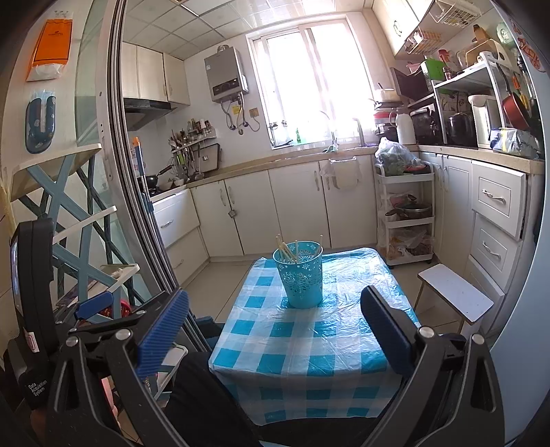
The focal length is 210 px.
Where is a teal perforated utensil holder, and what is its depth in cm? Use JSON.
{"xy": [302, 278], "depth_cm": 51.8}
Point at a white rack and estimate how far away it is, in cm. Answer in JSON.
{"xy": [382, 180], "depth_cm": 109.2}
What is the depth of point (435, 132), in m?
1.028
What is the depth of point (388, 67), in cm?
129.7
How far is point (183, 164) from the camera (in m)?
2.025
